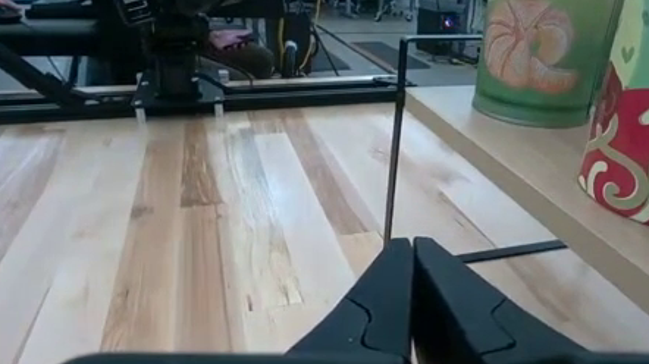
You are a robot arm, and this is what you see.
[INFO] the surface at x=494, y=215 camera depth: 46 cm
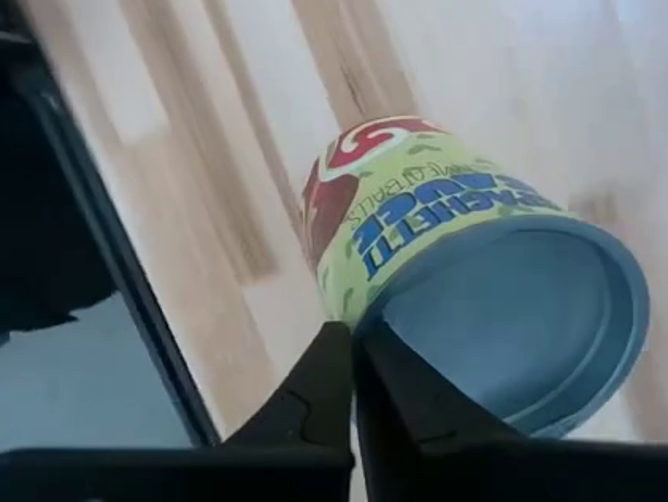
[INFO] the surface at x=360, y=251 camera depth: 11 cm
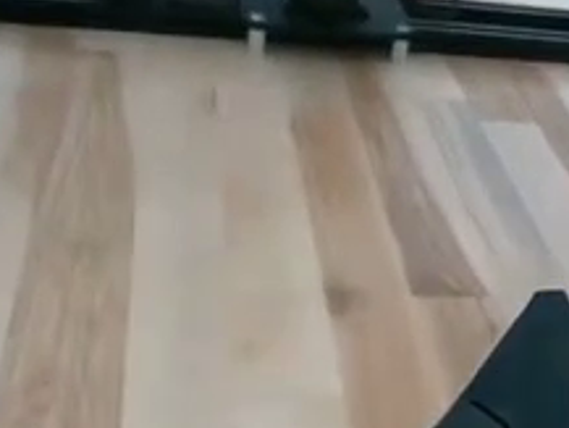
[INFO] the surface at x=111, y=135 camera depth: 53 cm
